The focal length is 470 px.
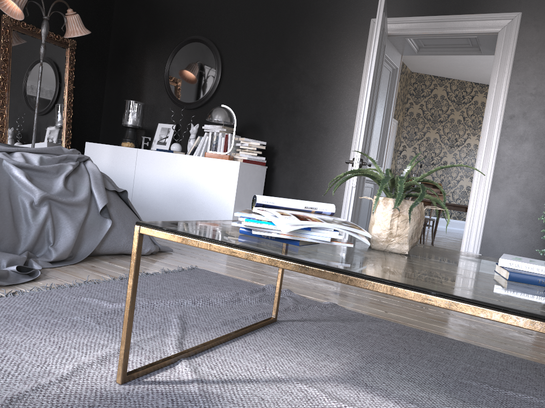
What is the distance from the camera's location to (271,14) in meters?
5.46

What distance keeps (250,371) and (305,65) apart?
411 centimetres

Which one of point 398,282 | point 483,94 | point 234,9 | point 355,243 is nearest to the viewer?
point 398,282

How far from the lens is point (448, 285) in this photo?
1192 millimetres

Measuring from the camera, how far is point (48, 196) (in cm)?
311

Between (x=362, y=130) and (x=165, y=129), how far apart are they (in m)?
3.19

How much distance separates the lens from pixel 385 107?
210 inches

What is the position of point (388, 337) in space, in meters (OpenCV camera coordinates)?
(0.62, 0.67, 2.54)

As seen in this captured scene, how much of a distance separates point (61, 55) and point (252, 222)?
5720 mm

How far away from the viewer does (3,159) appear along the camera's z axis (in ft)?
9.95

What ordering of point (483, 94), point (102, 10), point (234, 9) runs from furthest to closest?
point (483, 94), point (102, 10), point (234, 9)

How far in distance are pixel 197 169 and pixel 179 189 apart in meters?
0.34

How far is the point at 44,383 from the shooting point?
1520mm

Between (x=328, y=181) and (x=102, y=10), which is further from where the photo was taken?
(x=102, y=10)

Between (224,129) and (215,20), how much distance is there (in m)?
1.52

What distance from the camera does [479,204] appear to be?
4359mm

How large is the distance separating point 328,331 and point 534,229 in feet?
8.69

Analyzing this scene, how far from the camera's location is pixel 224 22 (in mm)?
5790

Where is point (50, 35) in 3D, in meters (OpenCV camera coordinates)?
(-2.78, -2.23, 5.91)

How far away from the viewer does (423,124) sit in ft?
39.7

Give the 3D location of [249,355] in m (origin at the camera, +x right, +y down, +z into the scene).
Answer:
(-0.10, 0.61, 2.01)

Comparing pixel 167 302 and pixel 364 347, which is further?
pixel 167 302
